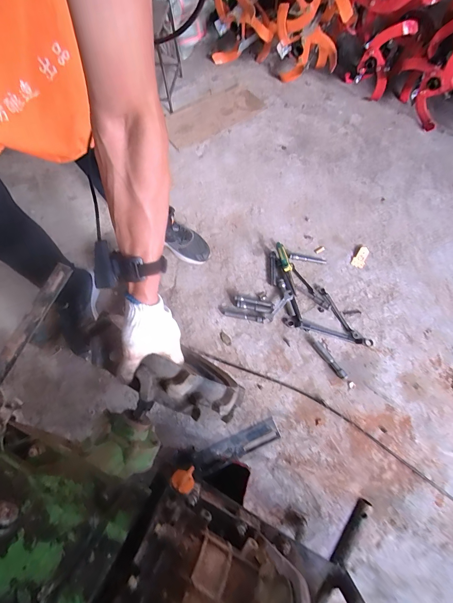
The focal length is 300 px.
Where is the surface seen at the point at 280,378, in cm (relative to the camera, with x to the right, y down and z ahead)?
(15.8, 22.4, 86.5)

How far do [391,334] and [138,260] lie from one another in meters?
0.805

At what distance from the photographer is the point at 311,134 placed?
1207 mm

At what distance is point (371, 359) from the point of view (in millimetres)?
872

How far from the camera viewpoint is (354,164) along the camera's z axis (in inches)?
43.97

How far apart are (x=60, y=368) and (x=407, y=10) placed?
1.806 metres

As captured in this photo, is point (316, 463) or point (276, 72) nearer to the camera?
point (316, 463)

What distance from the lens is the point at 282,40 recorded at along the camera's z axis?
122.9 cm

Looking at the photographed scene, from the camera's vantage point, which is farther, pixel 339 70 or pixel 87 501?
pixel 339 70

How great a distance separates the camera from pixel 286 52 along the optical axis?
127.5cm

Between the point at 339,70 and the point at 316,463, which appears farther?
the point at 339,70

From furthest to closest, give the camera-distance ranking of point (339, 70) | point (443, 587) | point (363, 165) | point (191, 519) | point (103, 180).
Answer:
1. point (339, 70)
2. point (363, 165)
3. point (443, 587)
4. point (103, 180)
5. point (191, 519)

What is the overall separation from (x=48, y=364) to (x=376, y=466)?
97.6 cm

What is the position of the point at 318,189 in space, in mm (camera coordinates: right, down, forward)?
(339, -413, 1093)

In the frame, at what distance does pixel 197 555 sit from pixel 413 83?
1649mm

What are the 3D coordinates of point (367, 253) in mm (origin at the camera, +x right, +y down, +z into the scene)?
(461, -158, 966)

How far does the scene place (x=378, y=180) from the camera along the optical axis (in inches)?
41.82

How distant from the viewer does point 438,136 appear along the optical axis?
1.147 m

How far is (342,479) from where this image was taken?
0.771m

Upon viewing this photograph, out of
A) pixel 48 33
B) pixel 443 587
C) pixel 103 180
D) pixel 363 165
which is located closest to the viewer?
pixel 103 180

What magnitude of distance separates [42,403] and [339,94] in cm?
160.2

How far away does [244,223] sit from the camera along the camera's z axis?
1059 millimetres

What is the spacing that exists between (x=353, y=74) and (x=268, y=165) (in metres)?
0.573
